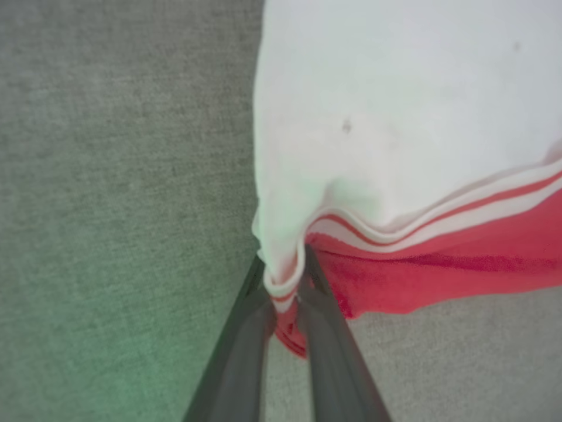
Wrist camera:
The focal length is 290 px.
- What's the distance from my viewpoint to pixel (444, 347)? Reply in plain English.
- The range from the camera to pixel (444, 347) is 11.7 centimeters.
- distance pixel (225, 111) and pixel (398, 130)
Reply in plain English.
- Pixel (225, 111) and pixel (398, 130) sit about 5.0 centimeters from each other.
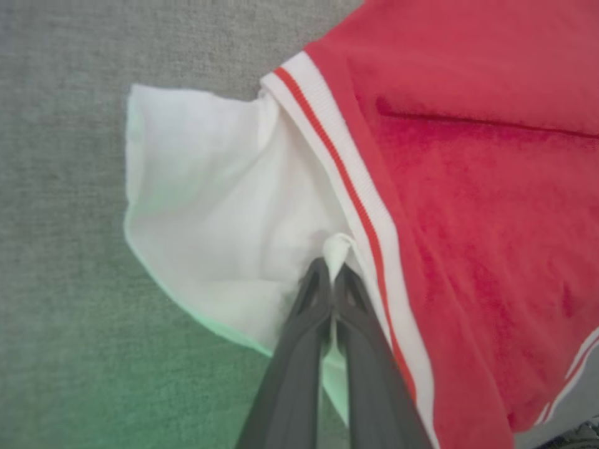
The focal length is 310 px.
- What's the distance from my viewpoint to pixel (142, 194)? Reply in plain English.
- The range from the camera to pixel (142, 194) is 8.4 centimeters.
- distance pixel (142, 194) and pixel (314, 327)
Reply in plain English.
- Pixel (142, 194) and pixel (314, 327) sit about 5.6 centimeters from each other.
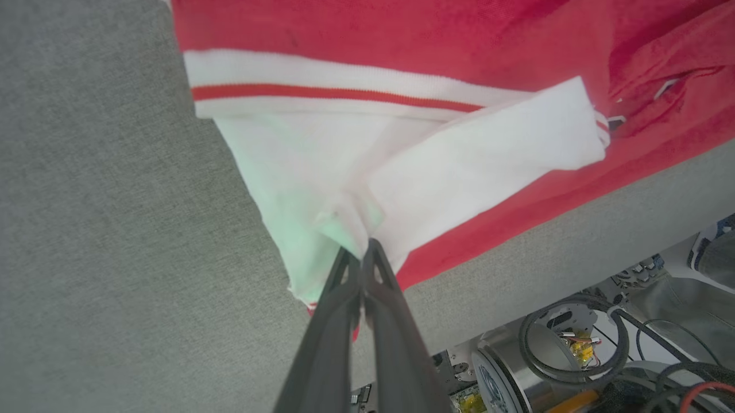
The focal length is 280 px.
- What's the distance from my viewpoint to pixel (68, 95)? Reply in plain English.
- The range from the camera to pixel (68, 95) is 10.5 centimeters.
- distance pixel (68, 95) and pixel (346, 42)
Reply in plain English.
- Pixel (68, 95) and pixel (346, 42) sit about 11.4 centimeters from each other.
